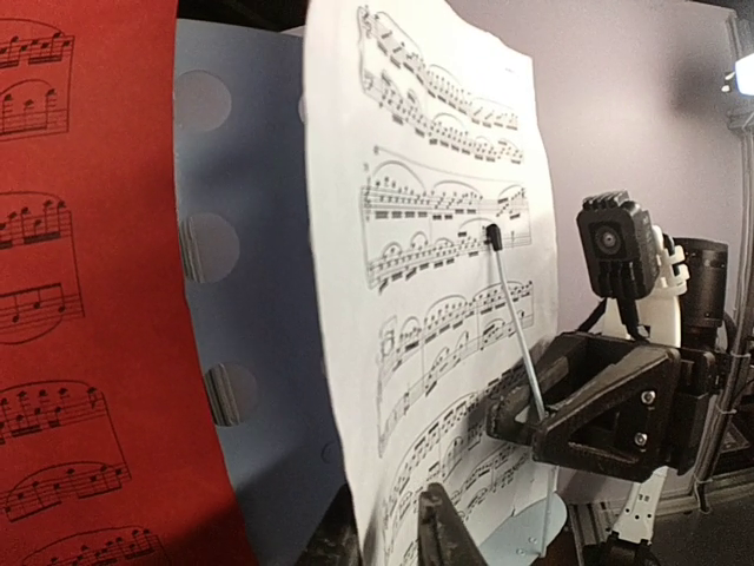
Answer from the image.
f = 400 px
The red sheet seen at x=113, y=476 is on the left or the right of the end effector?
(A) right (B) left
(B)
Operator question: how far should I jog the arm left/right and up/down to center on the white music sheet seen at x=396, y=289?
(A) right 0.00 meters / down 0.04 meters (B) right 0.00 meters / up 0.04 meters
(B)
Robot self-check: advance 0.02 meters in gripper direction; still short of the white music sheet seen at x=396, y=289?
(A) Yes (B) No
(A)
